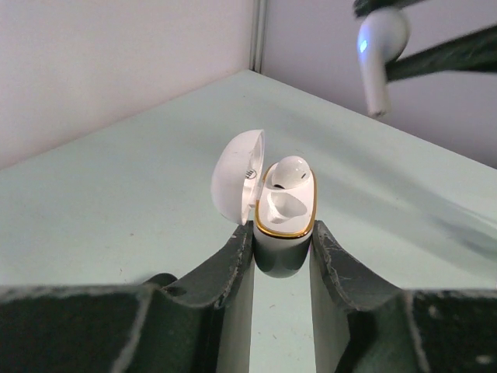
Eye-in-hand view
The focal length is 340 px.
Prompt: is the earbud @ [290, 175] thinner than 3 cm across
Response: Yes

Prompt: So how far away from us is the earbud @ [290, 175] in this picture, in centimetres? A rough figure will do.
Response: It's roughly 14 cm from the lens.

